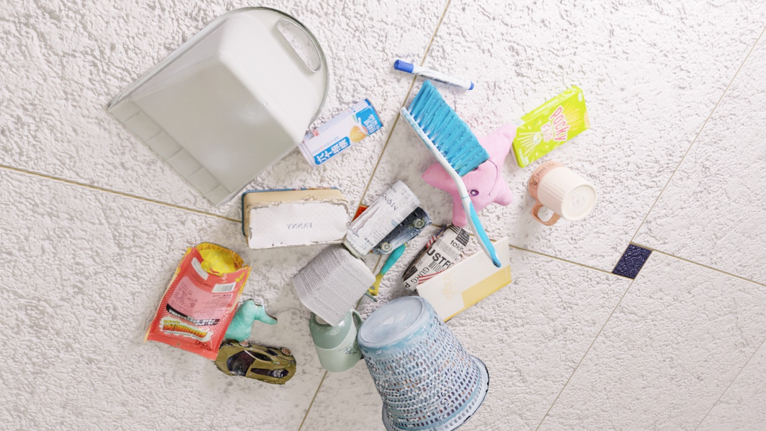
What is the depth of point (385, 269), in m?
1.016
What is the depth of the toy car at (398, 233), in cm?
98.6
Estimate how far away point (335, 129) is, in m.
0.837
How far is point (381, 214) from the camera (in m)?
0.928
